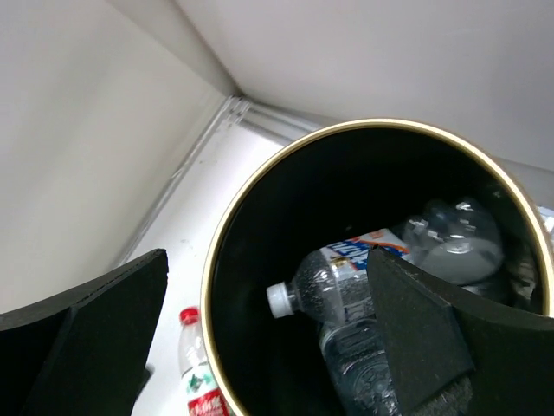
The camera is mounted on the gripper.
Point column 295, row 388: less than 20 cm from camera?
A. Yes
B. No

B

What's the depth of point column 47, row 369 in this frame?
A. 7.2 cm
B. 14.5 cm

A

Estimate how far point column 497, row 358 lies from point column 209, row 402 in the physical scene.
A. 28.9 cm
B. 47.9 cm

B

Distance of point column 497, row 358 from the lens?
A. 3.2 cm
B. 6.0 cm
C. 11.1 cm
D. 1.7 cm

B

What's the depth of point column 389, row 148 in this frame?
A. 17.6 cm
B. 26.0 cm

B

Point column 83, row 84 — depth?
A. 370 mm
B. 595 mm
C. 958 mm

B

